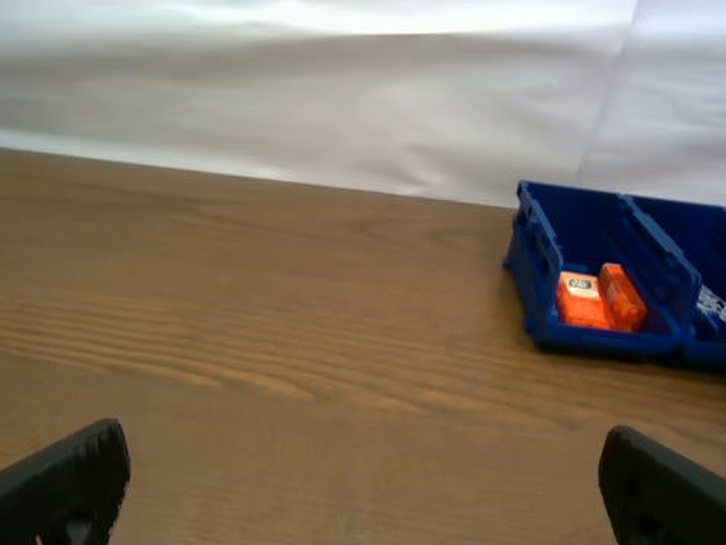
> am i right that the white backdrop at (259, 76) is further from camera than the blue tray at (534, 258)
yes
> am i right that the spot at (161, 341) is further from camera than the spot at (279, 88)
no
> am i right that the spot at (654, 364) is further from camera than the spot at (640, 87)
no
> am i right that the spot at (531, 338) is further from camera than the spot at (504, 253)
no
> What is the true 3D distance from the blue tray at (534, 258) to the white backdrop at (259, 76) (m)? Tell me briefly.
Going straight from the blue tray at (534, 258) to the white backdrop at (259, 76) covers 0.361m.
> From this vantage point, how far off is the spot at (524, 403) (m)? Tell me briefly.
Relative to the camera, the spot at (524, 403) sits at a depth of 0.334m.
